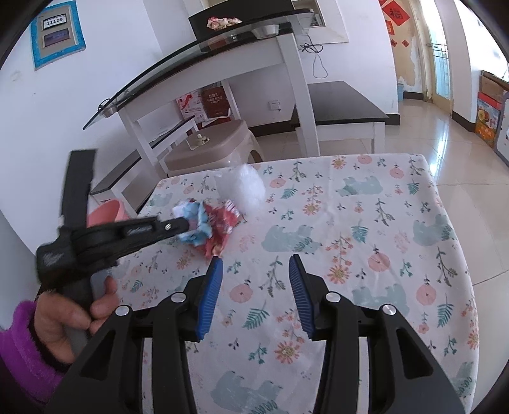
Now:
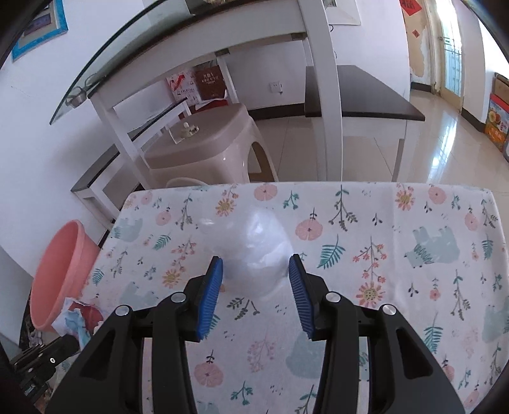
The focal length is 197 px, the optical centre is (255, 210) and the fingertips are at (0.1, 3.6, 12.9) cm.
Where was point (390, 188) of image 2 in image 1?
[329, 158]
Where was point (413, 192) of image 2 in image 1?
[345, 159]
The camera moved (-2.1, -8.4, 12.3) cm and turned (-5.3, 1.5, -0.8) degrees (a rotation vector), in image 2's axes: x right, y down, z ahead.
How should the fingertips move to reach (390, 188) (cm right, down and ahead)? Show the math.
Same point in image 1: (329, 158)
Lens distortion: too large to triangulate
Estimated depth ~ 15.7 cm
Right of the camera ~ 13.1 cm
Down from the camera ~ -2.1 cm
Offset = (right, down, depth) - fingertips = (13.1, -2.1, 15.7) - (0.1, 3.6, 12.9) = (13.0, -5.7, 2.8) cm
Between the fingers? no
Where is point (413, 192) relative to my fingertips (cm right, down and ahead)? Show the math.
Same point in image 1: (345, 159)
Lens distortion: too large to triangulate
Estimated depth ~ 14.5 cm
Right of the camera ~ 15.5 cm
Down from the camera ~ -1.7 cm
Offset = (right, down, depth) - fingertips = (15.5, -1.7, 14.5) - (0.1, 3.6, 12.9) = (15.4, -5.3, 1.6) cm
Between the fingers? no
